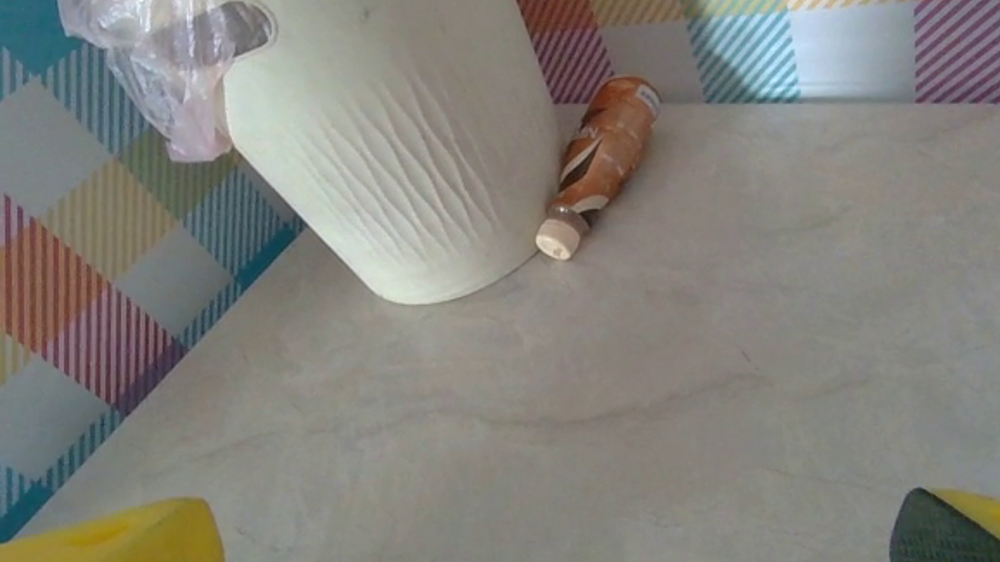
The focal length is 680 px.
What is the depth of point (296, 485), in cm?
48.3
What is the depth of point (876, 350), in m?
0.384
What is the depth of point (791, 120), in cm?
55.1
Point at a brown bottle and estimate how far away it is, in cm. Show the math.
Location: (599, 163)
Edges: (550, 256), (642, 80)
Span in the image = sqrt((642 - 550)^2 + (256 - 80)^2) = 199 px
True span: about 16.7 cm
Depth = focal length * true span / span in the image = 680 * 16.7 / 199 = 57.1 cm
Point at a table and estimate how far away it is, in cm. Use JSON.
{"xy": [727, 429], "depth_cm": 38.5}
